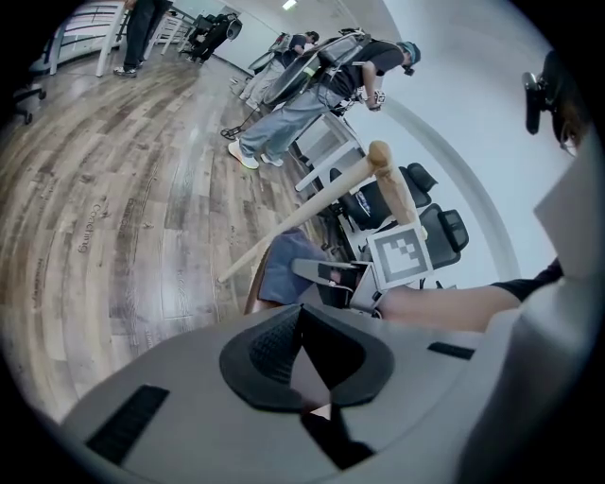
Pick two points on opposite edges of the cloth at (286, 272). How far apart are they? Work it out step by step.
True size ~ 12.1 cm
Endpoints: (271, 300), (306, 237)
Size in the image = sqrt((306 - 271)**2 + (300 - 237)**2) = 72 px
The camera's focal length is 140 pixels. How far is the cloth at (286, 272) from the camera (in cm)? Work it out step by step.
Distance from the camera = focal length * true size / size in the image = 140 * 12.1 / 72 = 23.5 cm
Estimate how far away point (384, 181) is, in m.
0.21
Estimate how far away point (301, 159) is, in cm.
195.9
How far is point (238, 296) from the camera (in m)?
0.57
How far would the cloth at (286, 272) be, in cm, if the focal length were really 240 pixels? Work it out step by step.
Distance from the camera = focal length * true size / size in the image = 240 * 12.1 / 72 = 40.3 cm
